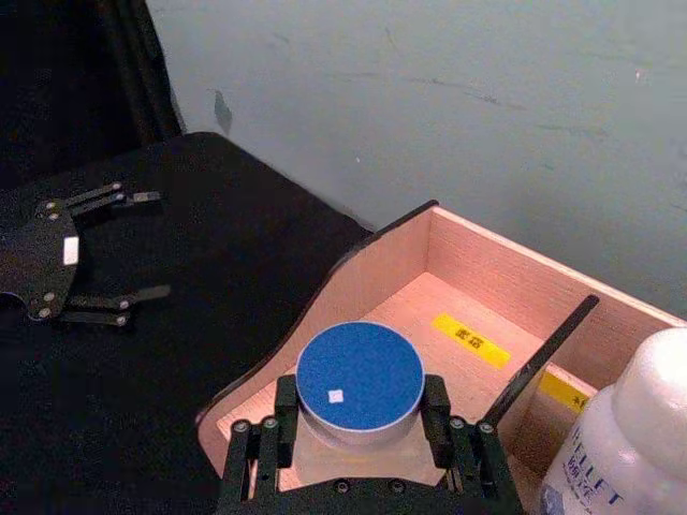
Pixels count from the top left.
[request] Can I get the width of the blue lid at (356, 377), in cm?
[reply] Approx. 4.4cm
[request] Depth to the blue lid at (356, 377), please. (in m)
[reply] Approx. 0.146m
